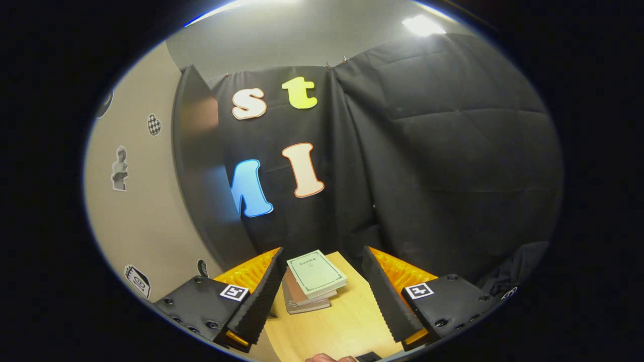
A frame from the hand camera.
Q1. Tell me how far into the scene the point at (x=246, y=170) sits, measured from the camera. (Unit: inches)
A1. 28 in

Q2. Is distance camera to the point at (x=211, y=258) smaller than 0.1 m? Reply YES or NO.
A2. NO

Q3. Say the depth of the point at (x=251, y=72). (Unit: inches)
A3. 27 in

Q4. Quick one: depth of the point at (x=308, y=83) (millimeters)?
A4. 814 mm

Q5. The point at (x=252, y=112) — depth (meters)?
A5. 0.72 m

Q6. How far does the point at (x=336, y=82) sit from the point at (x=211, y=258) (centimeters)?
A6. 112 cm

